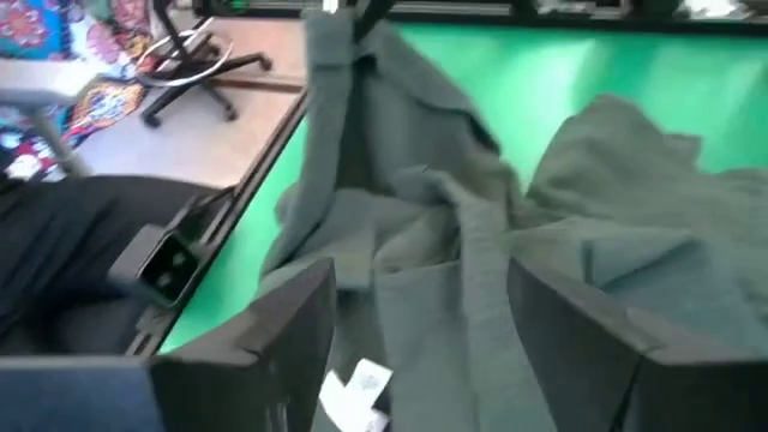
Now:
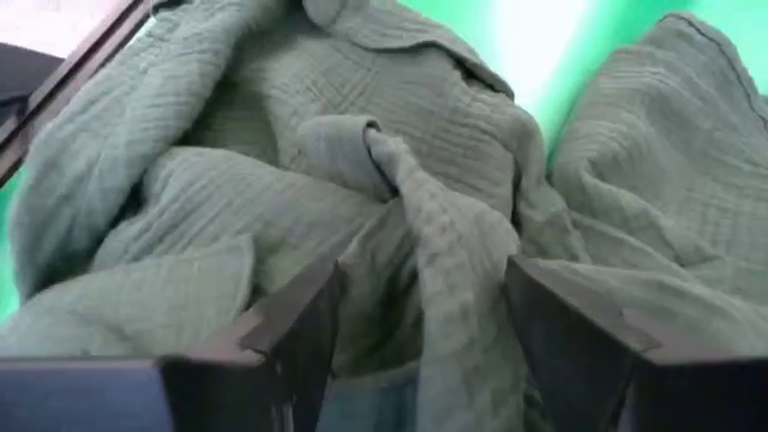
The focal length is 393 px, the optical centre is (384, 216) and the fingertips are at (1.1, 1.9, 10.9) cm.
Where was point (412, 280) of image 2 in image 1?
[455, 233]
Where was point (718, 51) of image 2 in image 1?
[632, 110]
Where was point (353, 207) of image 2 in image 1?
[419, 210]
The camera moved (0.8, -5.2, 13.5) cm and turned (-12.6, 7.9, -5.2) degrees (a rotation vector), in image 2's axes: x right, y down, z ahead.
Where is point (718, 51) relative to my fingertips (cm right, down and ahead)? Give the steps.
Same point in image 1: (632, 110)
Lens distortion: small
Corrected for the turn = (632, 110) rotated by (12.6, -7.9, 5.2) degrees = (590, 44)
Parallax in x = 590 − 718 = -128 px
Pixels from centre = 590 − 384 = 206 px
Depth = (focal length × move right − pixels from centre × move ahead) ÷ parallax = (393 × 0.8 − 206 × 13.5) ÷ (-128) = (314.4 − 2781) ÷ (-128) = -2466.6 ÷ (-128) = 19.3 cm
Right of the camera ≈ 16.6 cm
Down from the camera ≈ -8.2 cm
Offset = (right, down, depth) − fingertips = (16.6, -8.2, 19.3) − (1.1, 1.9, 10.9) = (15.5, -10.1, 8.4) cm
Is that point where the fingertips would close? no
